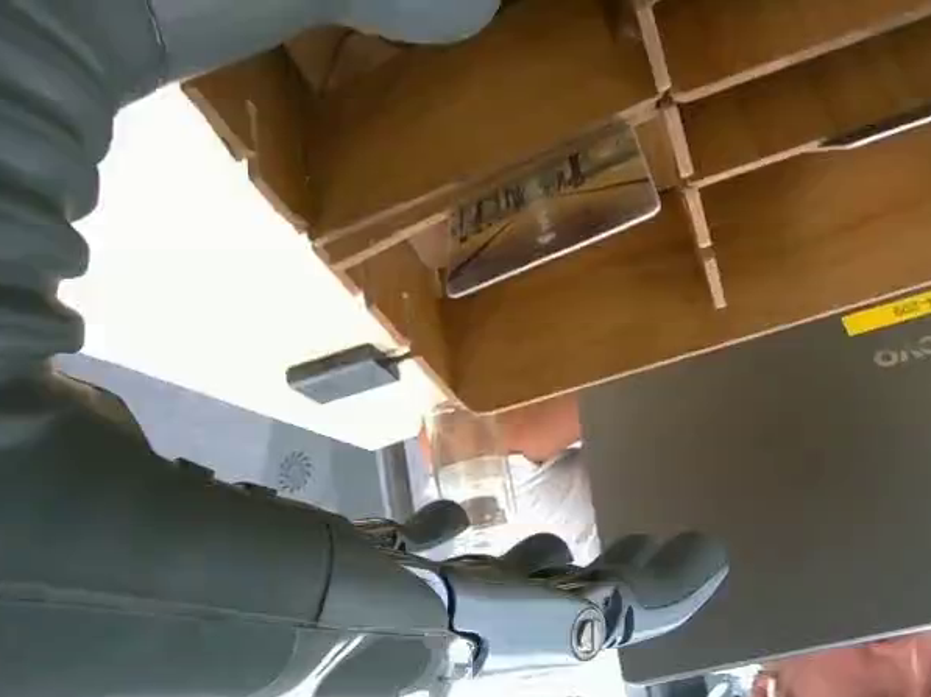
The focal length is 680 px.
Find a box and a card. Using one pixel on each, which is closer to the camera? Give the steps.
Box: at (816, 265), depth ≈ 22.4 cm
Card: at (551, 211), depth ≈ 16.9 cm
Compare the depths: 16.9 < 22.4
Answer: card
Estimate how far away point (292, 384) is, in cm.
50.0
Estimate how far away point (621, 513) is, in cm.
32.6
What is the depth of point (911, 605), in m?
0.264
